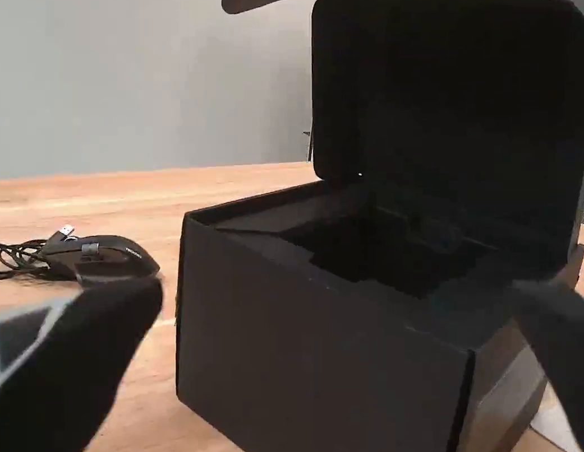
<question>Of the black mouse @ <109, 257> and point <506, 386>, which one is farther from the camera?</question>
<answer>The black mouse @ <109, 257>.</answer>
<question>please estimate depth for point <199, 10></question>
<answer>~219.2 centimetres.</answer>
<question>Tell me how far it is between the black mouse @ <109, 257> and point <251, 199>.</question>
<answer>~22.4 centimetres.</answer>
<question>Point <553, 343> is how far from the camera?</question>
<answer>~9.3 centimetres.</answer>
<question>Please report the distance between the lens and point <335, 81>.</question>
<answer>~45.8 centimetres.</answer>
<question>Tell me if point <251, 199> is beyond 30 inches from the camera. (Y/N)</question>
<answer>N.</answer>
